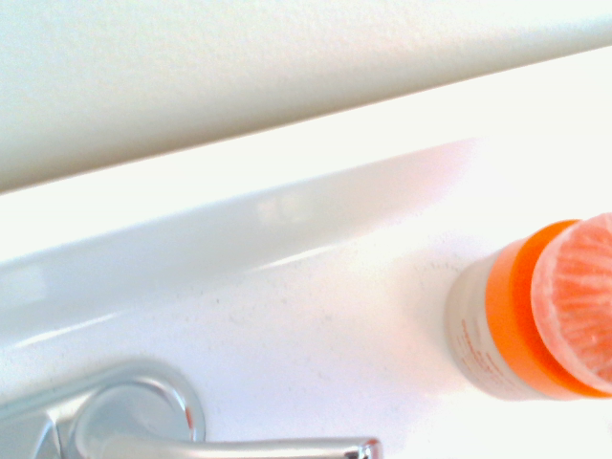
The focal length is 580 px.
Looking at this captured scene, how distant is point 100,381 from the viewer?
0.388 metres

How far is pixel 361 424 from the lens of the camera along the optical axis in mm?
395

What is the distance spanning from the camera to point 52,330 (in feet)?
1.287

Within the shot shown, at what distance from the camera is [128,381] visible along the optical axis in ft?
1.272

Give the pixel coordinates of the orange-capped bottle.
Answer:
(535, 316)

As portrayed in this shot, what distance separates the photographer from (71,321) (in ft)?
1.296
